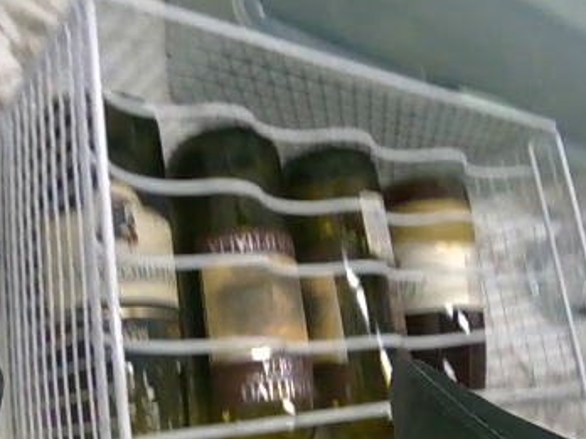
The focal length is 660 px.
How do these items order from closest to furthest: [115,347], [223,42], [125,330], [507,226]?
[115,347] → [125,330] → [223,42] → [507,226]

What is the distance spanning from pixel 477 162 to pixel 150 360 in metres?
0.333

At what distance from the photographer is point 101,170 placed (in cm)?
25.7

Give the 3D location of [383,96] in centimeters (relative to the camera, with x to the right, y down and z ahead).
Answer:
(5.3, -7.4, 41.8)

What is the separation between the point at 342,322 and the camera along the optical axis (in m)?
0.422

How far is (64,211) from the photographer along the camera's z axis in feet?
0.940

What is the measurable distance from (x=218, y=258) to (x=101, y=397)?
0.485ft

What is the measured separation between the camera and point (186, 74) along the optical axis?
0.448 m

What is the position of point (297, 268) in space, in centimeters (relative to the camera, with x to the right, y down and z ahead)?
(0.2, 3.0, 41.0)

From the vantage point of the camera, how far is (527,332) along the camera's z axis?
67.5 cm

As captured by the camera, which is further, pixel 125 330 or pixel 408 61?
pixel 408 61

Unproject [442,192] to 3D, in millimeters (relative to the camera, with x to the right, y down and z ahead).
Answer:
(112, -19, 520)

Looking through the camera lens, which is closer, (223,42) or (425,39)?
(223,42)

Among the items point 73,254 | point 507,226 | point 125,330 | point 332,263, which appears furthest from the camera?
point 507,226

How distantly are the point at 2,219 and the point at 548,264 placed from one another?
21.71 inches

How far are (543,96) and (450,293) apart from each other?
6.74 inches

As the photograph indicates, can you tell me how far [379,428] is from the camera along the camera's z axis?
0.422m

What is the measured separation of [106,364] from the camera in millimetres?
247

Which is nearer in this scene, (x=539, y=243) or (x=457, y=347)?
(x=457, y=347)

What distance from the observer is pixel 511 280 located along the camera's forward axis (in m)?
0.696

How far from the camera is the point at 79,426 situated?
261 millimetres

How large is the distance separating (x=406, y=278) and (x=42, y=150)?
0.936 ft

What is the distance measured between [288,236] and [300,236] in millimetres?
21
